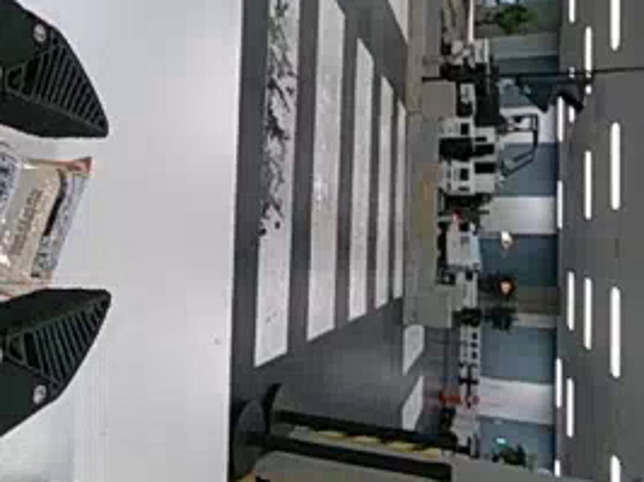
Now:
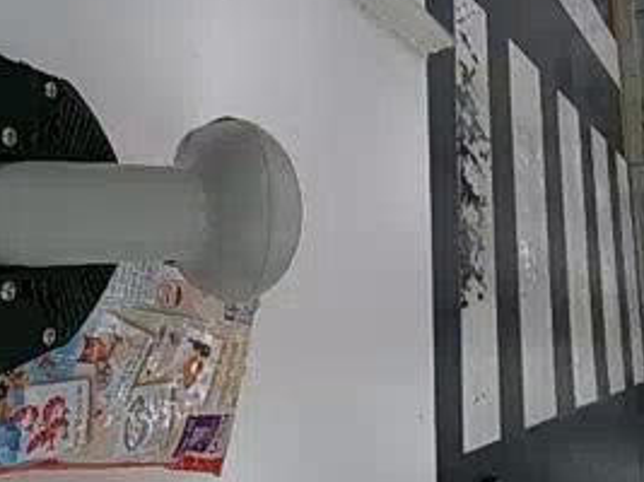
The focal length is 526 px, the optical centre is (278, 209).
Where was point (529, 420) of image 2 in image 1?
[311, 333]
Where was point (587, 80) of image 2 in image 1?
[382, 32]
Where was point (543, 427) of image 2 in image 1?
[321, 338]
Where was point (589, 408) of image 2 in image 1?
[358, 320]
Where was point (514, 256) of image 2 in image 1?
[309, 189]
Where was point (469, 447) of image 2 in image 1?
[259, 360]
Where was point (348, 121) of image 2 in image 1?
[157, 34]
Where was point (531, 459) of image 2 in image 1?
[309, 366]
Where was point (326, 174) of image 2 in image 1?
[130, 91]
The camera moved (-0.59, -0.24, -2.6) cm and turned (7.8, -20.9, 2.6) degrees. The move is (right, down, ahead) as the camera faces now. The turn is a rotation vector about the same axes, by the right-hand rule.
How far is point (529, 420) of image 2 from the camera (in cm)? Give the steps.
Match in image 1: (311, 333)
Lens distortion: small
With the camera's turn undone = (311, 333) rotated by (-7.8, 20.9, -2.6) degrees = (533, 423)
Disparity in x = 533 - 529 = 4 px, too small to triangulate
Estimated depth ≈ 282.2 cm
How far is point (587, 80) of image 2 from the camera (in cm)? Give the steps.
Match in image 1: (382, 32)
Lens distortion: small
With the camera's turn undone = (382, 32) rotated by (-7.8, 20.9, -2.6) degrees = (591, 80)
Disparity in x = 591 - 587 = 4 px, too small to triangulate
Estimated depth ≈ 453.4 cm
